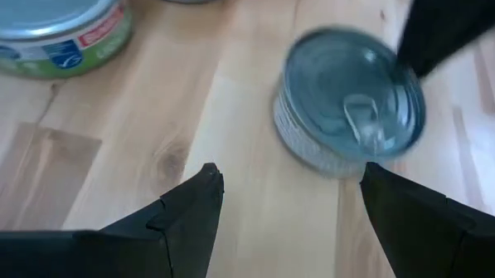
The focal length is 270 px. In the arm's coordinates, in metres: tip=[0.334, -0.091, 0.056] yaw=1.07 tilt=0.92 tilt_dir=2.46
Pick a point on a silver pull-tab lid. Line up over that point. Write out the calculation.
Silver pull-tab lid: pixel (347, 99)
Spot straight below the gripper: (268, 205)
Offset right in the image ~ 0.035 m
Offset up in the image ~ 0.049 m
Image right, in the arm's axes = (cos(yaw), sin(yaw)) = (cos(1.07), sin(1.07)) = (0.480, 0.877)
Image up, in the arm's axes = (-sin(yaw), cos(yaw)) = (-0.877, 0.480)
Move = offset right * image right + offset up * image up = 0.035 * (0.480, 0.877) + 0.049 * (-0.877, 0.480) = (-0.026, 0.054) m
Target = tip + move = (0.334, -0.091) + (-0.026, 0.054) = (0.308, -0.037) m
Length of the move = sqrt((-0.026)**2 + 0.054**2) = 0.060 m
Lined up before moving (within 0.02 m)? 0.060 >= 0.02, so no
